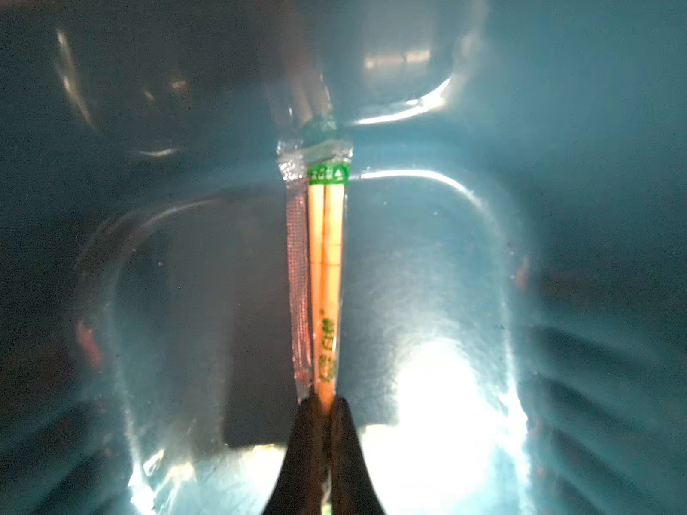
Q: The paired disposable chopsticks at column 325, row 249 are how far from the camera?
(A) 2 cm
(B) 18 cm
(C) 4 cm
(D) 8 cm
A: D
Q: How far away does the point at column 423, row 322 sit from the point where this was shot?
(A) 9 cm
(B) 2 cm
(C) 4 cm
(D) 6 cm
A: A
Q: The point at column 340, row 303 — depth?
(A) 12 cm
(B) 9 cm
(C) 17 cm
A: B
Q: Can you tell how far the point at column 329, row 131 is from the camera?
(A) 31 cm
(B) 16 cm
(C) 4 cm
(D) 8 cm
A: D
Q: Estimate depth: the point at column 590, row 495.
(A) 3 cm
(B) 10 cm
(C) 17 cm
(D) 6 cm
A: B
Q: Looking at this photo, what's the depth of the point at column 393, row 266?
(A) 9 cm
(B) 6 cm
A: A
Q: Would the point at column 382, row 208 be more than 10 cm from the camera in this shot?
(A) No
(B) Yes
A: A
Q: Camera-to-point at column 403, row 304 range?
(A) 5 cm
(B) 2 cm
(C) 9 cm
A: C
